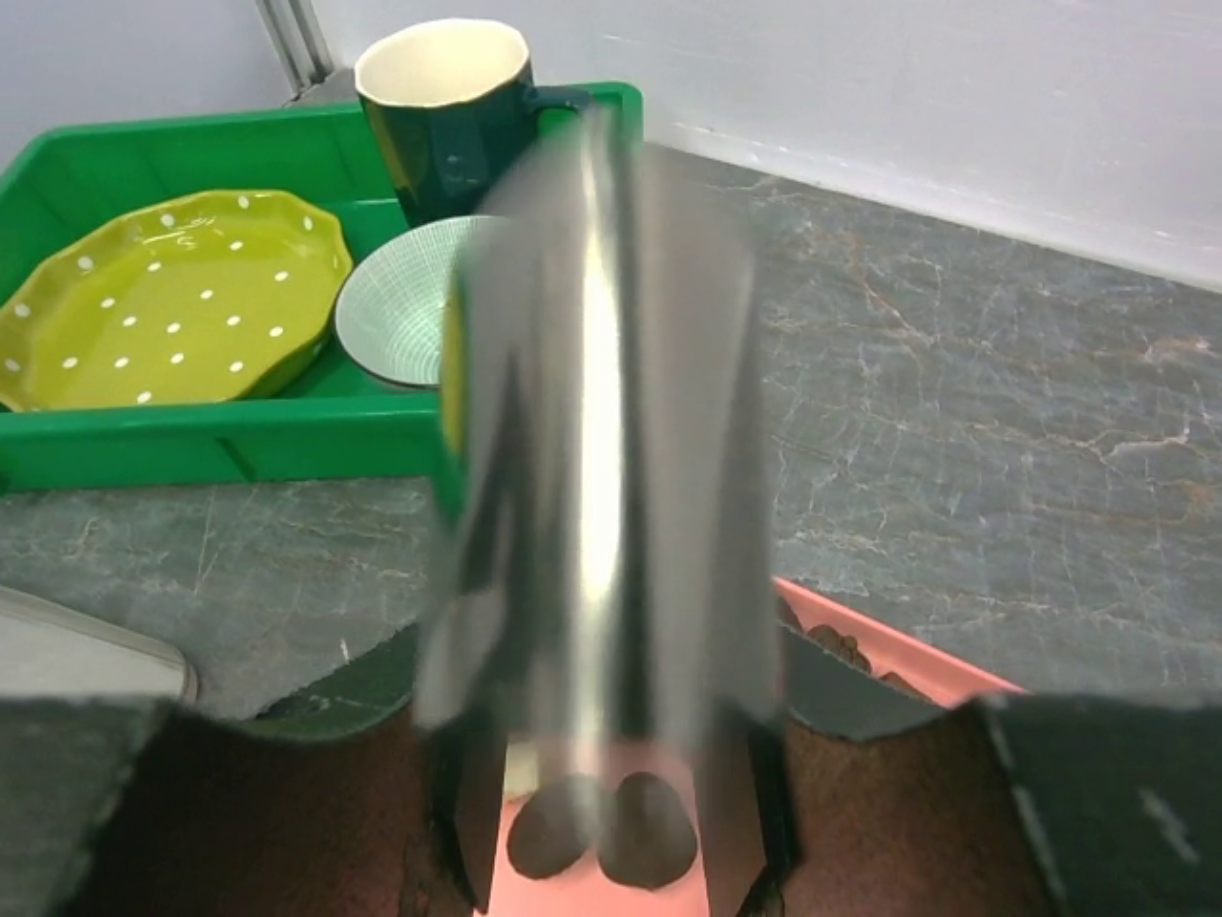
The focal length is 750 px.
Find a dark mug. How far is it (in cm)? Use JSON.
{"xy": [443, 77], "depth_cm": 37.0}
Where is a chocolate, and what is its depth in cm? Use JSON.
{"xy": [545, 851], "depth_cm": 23.4}
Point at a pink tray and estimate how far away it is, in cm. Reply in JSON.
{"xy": [930, 669], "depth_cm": 26.9}
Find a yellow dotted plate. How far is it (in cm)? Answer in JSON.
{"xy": [197, 297], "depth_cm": 42.4}
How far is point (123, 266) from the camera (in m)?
0.45
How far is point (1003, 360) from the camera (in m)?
0.36
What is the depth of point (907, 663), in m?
0.27
